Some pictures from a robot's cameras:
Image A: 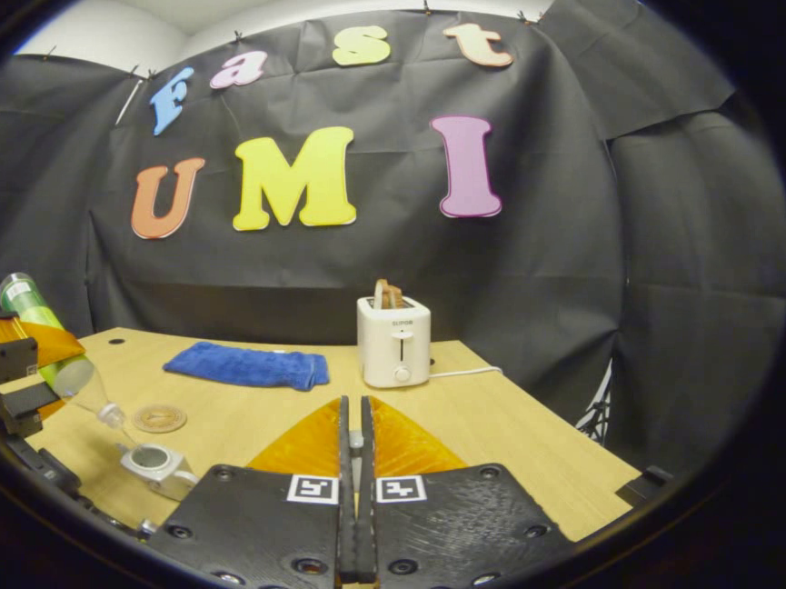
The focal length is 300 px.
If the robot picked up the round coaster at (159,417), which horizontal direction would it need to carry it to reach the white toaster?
right

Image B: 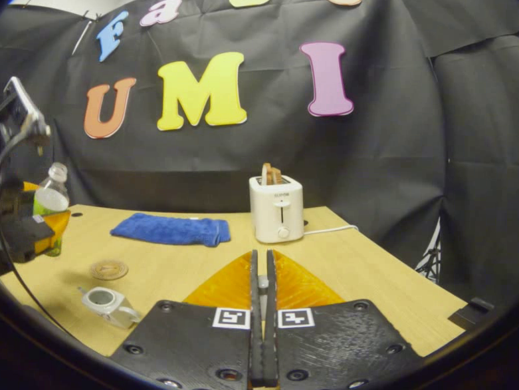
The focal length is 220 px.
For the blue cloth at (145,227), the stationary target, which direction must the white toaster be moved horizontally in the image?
left

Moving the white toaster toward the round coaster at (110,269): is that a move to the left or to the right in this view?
left

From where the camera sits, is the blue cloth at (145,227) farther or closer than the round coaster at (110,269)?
farther

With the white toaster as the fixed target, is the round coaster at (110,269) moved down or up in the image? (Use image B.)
up

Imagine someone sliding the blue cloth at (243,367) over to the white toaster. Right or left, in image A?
right

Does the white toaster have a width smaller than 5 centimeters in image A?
no

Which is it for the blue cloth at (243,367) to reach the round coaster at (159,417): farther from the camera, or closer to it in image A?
closer

